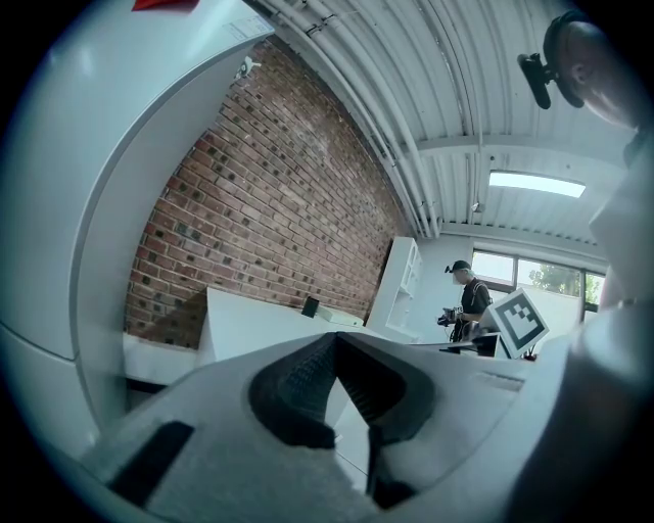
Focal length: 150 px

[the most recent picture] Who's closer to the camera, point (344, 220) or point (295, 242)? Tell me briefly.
Should be point (295, 242).

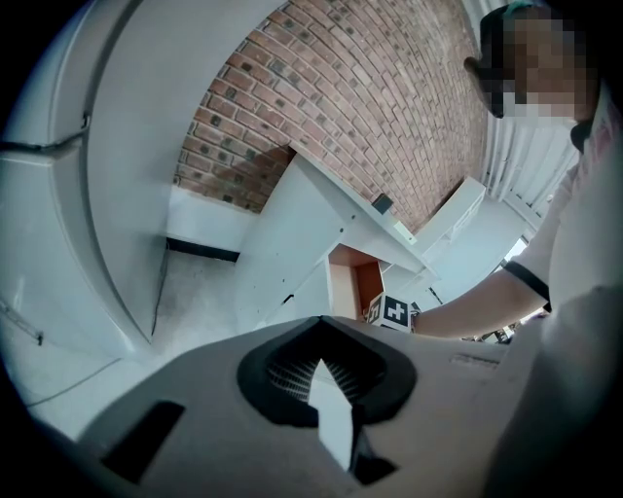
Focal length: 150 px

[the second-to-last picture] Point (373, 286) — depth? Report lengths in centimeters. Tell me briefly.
Close to 189.8 cm.

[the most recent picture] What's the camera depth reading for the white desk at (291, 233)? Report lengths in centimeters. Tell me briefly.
It's about 41.1 cm away.

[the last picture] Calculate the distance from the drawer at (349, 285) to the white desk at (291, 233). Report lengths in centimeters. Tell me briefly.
Somewhere around 28.4 cm.

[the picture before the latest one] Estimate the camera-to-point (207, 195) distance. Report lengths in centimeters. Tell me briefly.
62.5 cm or so.

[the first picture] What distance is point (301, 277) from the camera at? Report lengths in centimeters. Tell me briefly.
It's roughly 111.9 cm from the lens.

